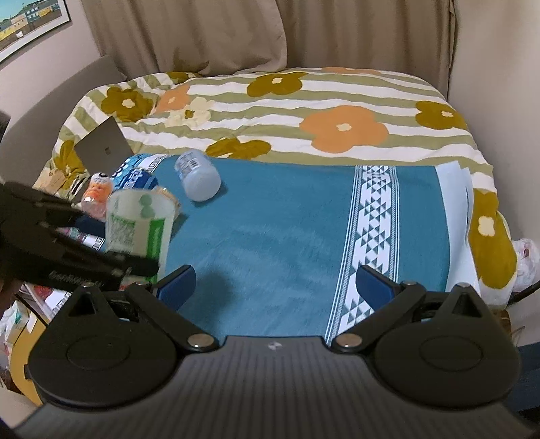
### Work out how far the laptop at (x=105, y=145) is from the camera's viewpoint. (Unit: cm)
76.9cm

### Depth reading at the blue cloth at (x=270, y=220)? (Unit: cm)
34.6cm

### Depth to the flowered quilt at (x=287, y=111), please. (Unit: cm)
87.0cm

